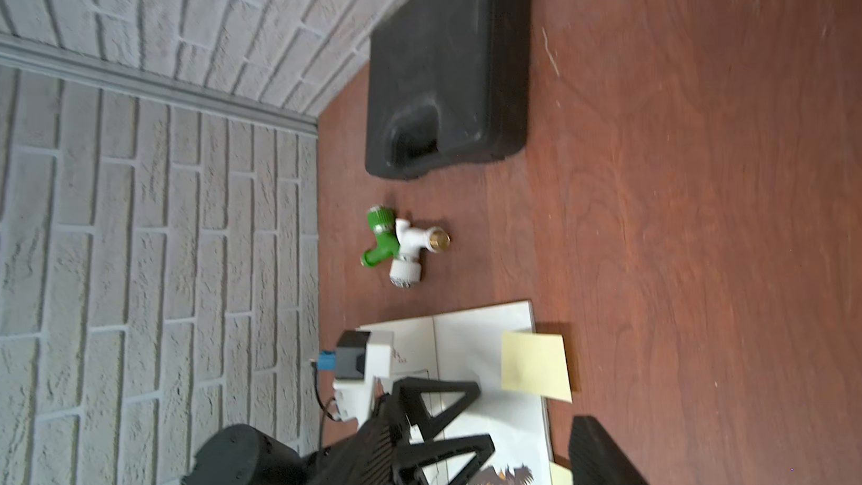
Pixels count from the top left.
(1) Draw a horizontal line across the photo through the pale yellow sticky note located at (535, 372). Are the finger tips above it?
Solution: no
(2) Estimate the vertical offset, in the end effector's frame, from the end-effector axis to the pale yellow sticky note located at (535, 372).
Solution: down by 16.8 centimetres
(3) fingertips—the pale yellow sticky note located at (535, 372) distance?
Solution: 25.6 centimetres
